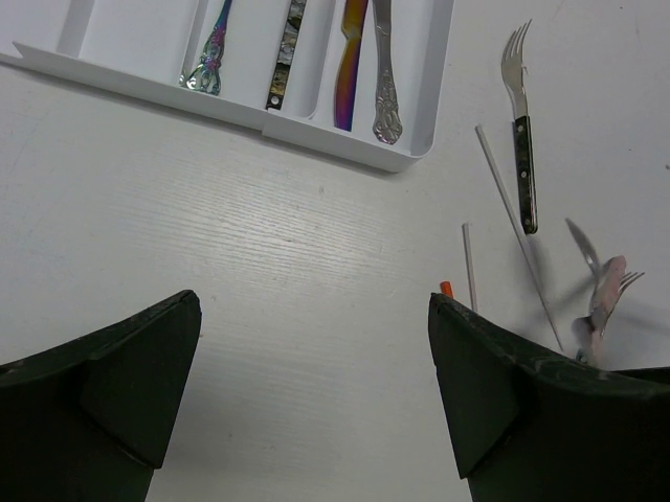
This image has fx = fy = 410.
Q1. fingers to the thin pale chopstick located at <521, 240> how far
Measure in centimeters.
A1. 31.6 cm

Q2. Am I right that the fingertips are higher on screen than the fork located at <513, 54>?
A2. no

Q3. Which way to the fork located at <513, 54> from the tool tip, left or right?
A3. right

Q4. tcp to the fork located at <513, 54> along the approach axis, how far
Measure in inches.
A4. 13.5 in

